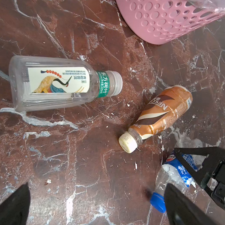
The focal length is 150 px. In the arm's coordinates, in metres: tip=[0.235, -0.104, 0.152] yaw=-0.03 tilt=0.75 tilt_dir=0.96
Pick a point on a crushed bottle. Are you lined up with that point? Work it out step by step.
Crushed bottle: pixel (173, 176)
Where the gripper would land, going straight down: (51, 159)
Gap right in the image: about 0.233 m
Gap up in the image: about -0.044 m
Image right, in the arm's axes = (cos(yaw), sin(yaw)) = (cos(-0.03), sin(-0.03)) = (1.000, -0.030)
Image up, in the arm's axes = (-sin(yaw), cos(yaw)) = (0.030, 1.000)
Move = gap right * image right + gap up * image up = 0.233 * (1.000, -0.030) + (-0.044) * (0.030, 1.000) = (0.232, -0.051) m
Goal = tip + move = (0.235, -0.104) + (0.232, -0.051) = (0.467, -0.155) m
Length of the move = sqrt(0.232^2 + (-0.051)^2) = 0.238 m
Lined up (within 0.02 m)? 0.238 >= 0.02, so no
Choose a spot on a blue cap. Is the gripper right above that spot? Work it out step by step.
Blue cap: pixel (157, 200)
Where the gripper would land, going straight down: (51, 159)
Gap right in the image: about 0.201 m
Gap up in the image: about -0.085 m
Image right, in the arm's axes = (cos(yaw), sin(yaw)) = (cos(-0.03), sin(-0.03)) = (1.000, -0.030)
Image up, in the arm's axes = (-sin(yaw), cos(yaw)) = (0.030, 1.000)
Move = gap right * image right + gap up * image up = 0.201 * (1.000, -0.030) + (-0.085) * (0.030, 1.000) = (0.198, -0.091) m
Goal = tip + move = (0.235, -0.104) + (0.198, -0.091) = (0.433, -0.195) m
Length of the move = sqrt(0.198^2 + (-0.091)^2) = 0.218 m
Lined up (within 0.02 m)? 0.218 >= 0.02, so no
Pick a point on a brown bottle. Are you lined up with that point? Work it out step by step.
Brown bottle: pixel (157, 115)
Where the gripper would land, going straight down: (51, 159)
Gap right in the image: about 0.174 m
Gap up in the image: about 0.065 m
Image right, in the arm's axes = (cos(yaw), sin(yaw)) = (cos(-0.03), sin(-0.03)) = (1.000, -0.030)
Image up, in the arm's axes = (-sin(yaw), cos(yaw)) = (0.030, 1.000)
Move = gap right * image right + gap up * image up = 0.174 * (1.000, -0.030) + 0.065 * (0.030, 1.000) = (0.176, 0.060) m
Goal = tip + move = (0.235, -0.104) + (0.176, 0.060) = (0.411, -0.044) m
Length of the move = sqrt(0.176^2 + 0.060^2) = 0.186 m
Lined up (within 0.02 m)? 0.186 >= 0.02, so no
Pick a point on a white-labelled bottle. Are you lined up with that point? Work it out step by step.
White-labelled bottle: pixel (55, 85)
Where the gripper would land, going straight down: (51, 159)
Gap right in the image: about -0.011 m, ignoring height (the point only appears right of the landing spot because of the viewpoint)
Gap up in the image: about 0.088 m
Image right, in the arm's axes = (cos(yaw), sin(yaw)) = (cos(-0.03), sin(-0.03)) = (1.000, -0.030)
Image up, in the arm's axes = (-sin(yaw), cos(yaw)) = (0.030, 1.000)
Move = gap right * image right + gap up * image up = -0.011 * (1.000, -0.030) + 0.088 * (0.030, 1.000) = (-0.008, 0.088) m
Goal = tip + move = (0.235, -0.104) + (-0.008, 0.088) = (0.227, -0.016) m
Length of the move = sqrt((-0.008)^2 + 0.088^2) = 0.088 m
Lined up (within 0.02 m)? 0.088 >= 0.02, so no
